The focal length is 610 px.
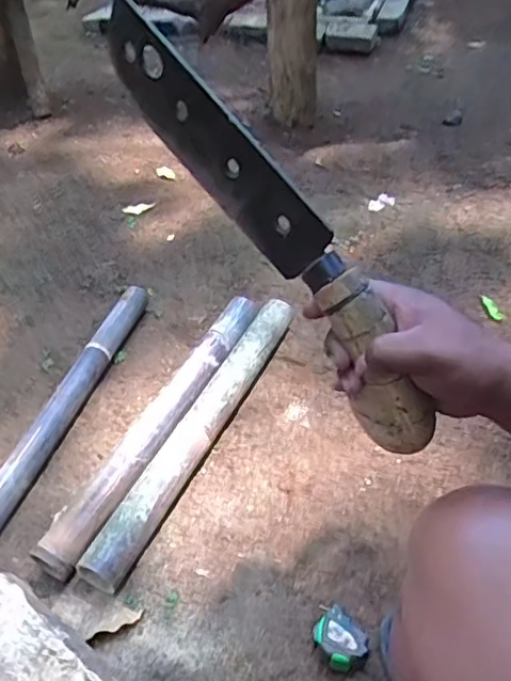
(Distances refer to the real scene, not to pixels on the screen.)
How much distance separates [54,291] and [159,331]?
320 mm

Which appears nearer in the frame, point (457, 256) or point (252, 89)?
point (457, 256)

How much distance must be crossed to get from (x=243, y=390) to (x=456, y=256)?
0.69m

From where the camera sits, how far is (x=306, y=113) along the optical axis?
221.7cm

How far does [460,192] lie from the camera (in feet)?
5.90

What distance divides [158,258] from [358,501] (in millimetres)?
876

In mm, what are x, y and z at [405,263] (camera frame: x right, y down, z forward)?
(370, -187, 1570)

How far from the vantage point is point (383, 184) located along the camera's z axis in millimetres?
1849

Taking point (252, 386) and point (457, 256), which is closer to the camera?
point (252, 386)

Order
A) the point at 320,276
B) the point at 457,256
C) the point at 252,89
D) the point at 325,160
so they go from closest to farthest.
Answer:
the point at 320,276 < the point at 457,256 < the point at 325,160 < the point at 252,89

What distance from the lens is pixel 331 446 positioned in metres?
1.13

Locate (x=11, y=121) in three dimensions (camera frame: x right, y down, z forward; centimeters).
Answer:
(-91.6, -81.4, 233.6)

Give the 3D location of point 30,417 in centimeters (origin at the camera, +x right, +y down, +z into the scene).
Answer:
(-45.8, 15.7, 121.4)

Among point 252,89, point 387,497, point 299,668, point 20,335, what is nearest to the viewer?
point 299,668

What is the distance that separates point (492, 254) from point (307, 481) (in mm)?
837

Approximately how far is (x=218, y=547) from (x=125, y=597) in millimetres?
166

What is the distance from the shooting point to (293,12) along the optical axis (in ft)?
6.37

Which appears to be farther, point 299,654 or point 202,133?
point 299,654

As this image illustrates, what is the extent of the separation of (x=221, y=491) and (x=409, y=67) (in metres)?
2.16

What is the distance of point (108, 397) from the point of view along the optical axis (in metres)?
1.25

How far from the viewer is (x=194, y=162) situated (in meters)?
0.46

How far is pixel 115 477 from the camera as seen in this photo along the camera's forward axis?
3.302ft

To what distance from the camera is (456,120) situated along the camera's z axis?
7.391ft
